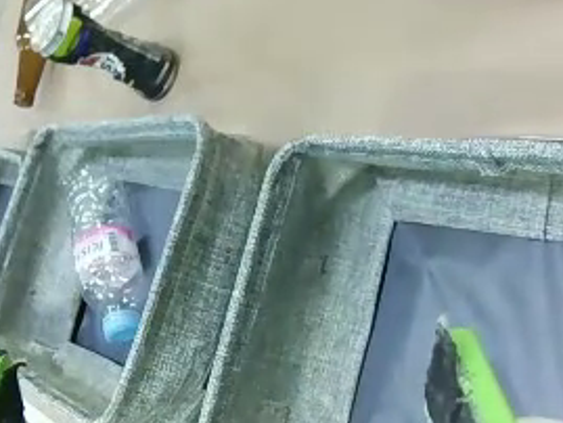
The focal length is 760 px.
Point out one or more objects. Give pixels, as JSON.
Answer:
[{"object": "Can basket", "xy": [515, 172]}]

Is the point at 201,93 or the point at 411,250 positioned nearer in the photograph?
the point at 411,250

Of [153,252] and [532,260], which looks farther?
[153,252]

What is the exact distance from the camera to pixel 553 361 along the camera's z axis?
374 mm

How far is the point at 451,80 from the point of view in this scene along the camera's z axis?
18.63 inches

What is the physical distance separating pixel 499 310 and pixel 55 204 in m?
0.461

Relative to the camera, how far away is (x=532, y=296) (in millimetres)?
391

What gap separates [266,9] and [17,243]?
1.046 ft

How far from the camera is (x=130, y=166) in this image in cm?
68.7

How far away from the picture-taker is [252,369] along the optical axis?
0.449m

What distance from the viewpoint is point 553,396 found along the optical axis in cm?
36.8

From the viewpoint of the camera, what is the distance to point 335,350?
18.50 inches

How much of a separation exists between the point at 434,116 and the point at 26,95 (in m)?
0.591

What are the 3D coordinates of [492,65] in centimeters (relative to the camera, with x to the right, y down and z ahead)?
(13.2, -8.8, 45.2)

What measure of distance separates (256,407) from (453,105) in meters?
0.224

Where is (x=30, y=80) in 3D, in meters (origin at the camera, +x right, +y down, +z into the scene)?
(-0.310, -0.160, 0.891)

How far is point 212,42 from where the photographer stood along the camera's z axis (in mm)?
670

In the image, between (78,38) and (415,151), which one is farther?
(78,38)
